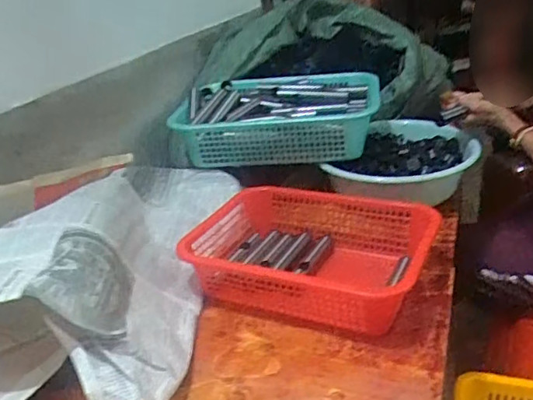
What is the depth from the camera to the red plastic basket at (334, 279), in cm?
78.5
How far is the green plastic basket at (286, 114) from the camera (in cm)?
96.4
